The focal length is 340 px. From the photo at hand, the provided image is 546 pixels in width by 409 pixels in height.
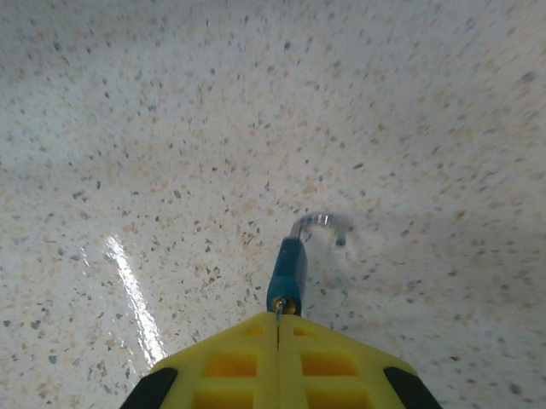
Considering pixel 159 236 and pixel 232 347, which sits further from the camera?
pixel 159 236

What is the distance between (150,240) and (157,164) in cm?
3.6

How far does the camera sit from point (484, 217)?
0.460ft

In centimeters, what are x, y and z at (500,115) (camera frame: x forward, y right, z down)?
(15.2, 10.4, -4.3)

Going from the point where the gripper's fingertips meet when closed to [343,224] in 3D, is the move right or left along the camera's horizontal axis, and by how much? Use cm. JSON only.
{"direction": "right", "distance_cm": 2.8}

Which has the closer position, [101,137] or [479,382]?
[479,382]

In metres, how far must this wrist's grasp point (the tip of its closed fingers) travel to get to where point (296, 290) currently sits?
0.017

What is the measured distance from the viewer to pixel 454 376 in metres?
0.125

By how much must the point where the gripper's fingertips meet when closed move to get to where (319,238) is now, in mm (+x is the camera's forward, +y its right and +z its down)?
(49, 18, -22)

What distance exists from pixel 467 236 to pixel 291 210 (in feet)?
0.245

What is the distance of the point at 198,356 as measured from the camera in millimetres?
69

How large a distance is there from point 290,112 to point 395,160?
0.175ft

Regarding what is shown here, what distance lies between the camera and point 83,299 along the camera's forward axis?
14.0 cm

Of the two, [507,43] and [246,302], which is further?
[507,43]

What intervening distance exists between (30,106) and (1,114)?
0.015 metres

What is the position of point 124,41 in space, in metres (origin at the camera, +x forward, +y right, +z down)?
(0.175, -0.079, -0.088)

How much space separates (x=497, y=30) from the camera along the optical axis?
16.4cm

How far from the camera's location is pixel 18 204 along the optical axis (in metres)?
0.154

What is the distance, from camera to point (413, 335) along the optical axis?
0.130 metres

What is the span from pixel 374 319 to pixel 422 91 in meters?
0.107

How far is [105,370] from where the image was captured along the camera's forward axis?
5.22 inches

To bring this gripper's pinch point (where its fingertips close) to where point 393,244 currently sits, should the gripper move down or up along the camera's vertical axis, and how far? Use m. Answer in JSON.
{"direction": "up", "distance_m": 0.019}

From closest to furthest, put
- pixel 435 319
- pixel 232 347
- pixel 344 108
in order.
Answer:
pixel 232 347
pixel 435 319
pixel 344 108

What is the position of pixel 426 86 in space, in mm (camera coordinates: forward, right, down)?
(158, 73, -58)

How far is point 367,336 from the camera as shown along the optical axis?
0.131m

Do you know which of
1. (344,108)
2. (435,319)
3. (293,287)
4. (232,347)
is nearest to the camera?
(232,347)

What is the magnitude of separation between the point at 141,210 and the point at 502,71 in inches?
7.13
